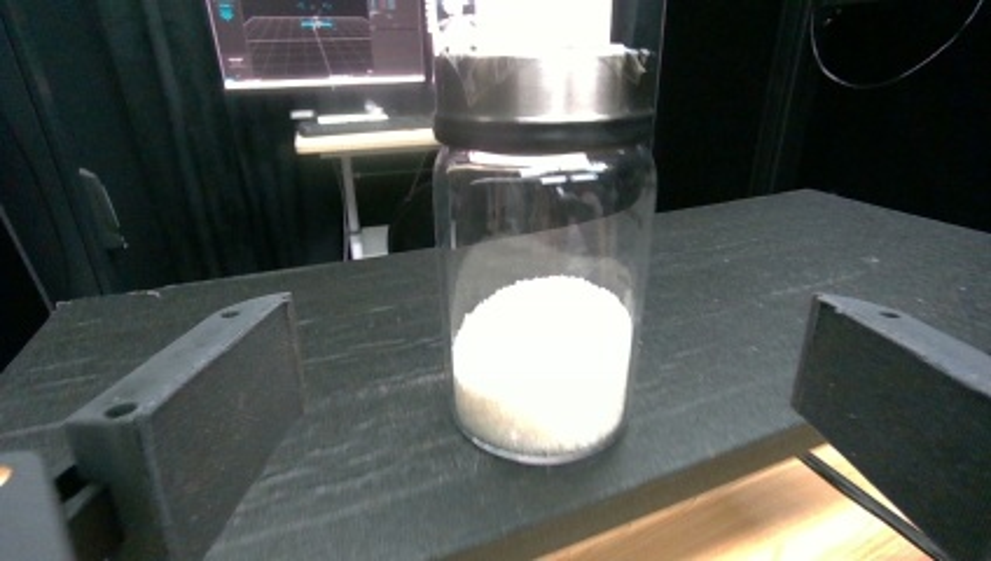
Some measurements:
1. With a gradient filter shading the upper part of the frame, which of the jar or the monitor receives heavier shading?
the monitor
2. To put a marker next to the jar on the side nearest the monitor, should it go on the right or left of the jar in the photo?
left
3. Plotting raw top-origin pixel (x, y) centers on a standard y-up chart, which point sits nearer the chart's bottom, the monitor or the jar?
the monitor
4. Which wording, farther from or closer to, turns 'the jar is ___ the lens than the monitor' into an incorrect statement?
farther from
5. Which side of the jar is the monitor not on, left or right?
right
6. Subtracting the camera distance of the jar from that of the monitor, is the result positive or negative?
positive
